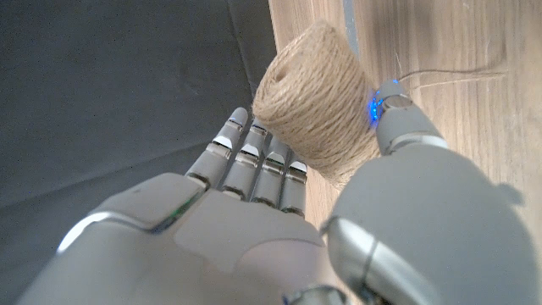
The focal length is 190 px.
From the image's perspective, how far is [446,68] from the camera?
0.21 meters

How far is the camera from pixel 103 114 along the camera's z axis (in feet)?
1.32

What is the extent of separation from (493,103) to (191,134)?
500 mm

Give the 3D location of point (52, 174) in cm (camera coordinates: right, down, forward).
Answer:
(-43.7, 2.9, 37.2)

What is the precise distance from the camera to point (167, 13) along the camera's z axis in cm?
44.4

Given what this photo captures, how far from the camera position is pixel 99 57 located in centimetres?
40.1

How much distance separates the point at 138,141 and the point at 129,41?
8.19 inches

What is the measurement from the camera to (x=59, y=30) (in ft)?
1.25

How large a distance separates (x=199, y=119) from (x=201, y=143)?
0.06 m

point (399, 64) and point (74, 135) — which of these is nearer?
point (399, 64)

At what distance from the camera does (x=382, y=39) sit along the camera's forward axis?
0.26m

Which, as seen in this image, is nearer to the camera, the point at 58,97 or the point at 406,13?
the point at 406,13

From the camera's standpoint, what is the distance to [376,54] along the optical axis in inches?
10.75

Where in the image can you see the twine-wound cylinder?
(318, 105)

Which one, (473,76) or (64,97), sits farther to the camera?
(64,97)

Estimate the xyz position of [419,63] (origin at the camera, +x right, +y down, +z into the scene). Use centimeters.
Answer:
(17.6, -10.7, 22.8)

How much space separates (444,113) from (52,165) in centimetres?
65.7

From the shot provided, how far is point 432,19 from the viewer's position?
208 mm
